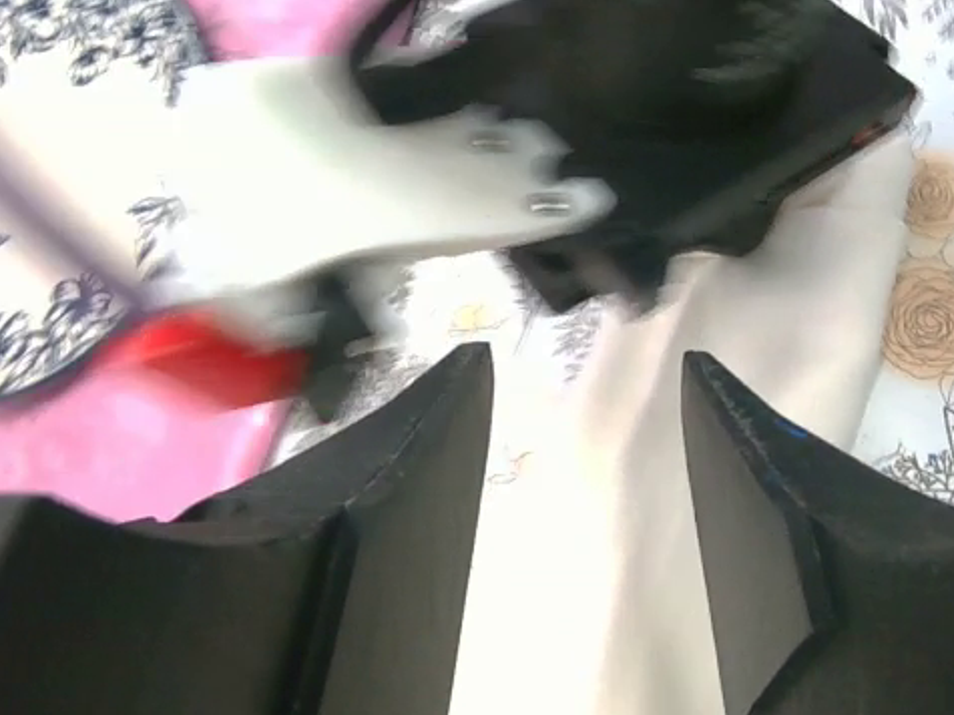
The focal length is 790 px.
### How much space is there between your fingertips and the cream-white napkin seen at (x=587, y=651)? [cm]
Approx. 15.3 centimetres

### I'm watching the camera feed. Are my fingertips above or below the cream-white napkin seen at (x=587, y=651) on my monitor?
Above

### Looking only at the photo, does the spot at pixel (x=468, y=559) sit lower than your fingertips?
Yes

